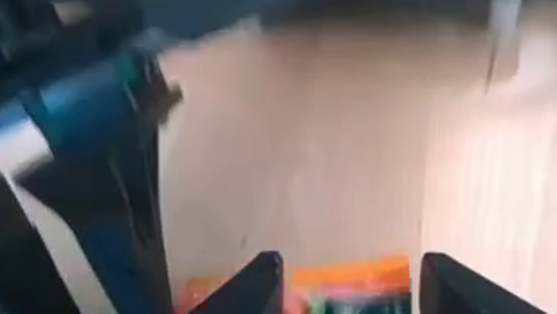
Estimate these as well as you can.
[request] If you measured straight from the surface at (x=67, y=157) to the surface at (x=359, y=33) with a ruler, what would you get? (in cm) No need to be exact.
[reply] 16 cm.
[request] Is the separation between the surface at (x=550, y=195) and the camera under 40 cm? Yes or no?
[reply] Yes.
[request] Distance of the surface at (x=458, y=18) relative to the surface at (x=550, y=195)? (in cm) No need to be exact.
[reply] 10 cm.
